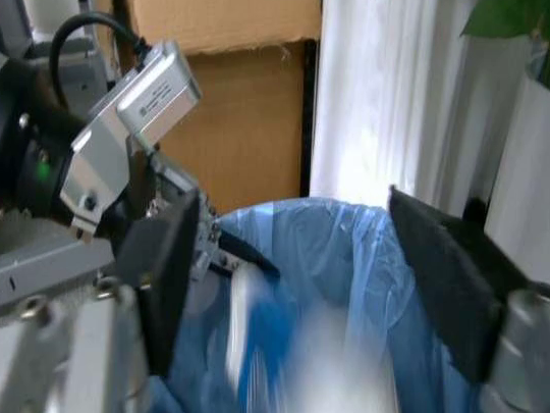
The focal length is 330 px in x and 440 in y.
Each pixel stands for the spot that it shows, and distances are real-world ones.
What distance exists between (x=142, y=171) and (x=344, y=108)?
437mm

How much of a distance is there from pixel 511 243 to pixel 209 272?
0.35 metres

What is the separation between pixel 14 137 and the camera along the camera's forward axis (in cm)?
14.5

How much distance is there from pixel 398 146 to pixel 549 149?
0.23 meters

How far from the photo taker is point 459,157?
677mm

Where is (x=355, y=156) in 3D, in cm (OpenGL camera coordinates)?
(14.0, 6.5, -57.7)

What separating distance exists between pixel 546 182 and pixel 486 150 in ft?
1.46

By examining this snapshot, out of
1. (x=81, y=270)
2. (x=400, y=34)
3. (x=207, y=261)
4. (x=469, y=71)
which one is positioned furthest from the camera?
(x=81, y=270)

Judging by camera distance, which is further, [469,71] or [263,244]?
[469,71]

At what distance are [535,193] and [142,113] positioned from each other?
0.38 metres

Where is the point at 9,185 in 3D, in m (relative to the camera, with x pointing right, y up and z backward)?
(-0.126, 0.008, -0.148)

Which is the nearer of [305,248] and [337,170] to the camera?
[305,248]

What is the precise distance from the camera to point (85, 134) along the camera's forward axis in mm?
156

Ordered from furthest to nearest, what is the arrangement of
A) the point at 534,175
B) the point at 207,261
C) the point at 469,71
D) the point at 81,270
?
the point at 81,270, the point at 469,71, the point at 534,175, the point at 207,261

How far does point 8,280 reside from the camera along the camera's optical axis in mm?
645

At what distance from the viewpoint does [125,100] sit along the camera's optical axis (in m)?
0.16

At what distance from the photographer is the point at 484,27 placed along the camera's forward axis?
0.31 meters

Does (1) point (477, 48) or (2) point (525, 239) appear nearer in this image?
(2) point (525, 239)

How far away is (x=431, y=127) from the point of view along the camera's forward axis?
530 millimetres

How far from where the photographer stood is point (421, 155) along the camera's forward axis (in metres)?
0.54

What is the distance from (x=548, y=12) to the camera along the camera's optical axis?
27.8 centimetres

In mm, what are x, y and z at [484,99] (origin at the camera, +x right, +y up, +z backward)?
(405, 156, -650)

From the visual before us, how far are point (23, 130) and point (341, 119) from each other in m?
0.48
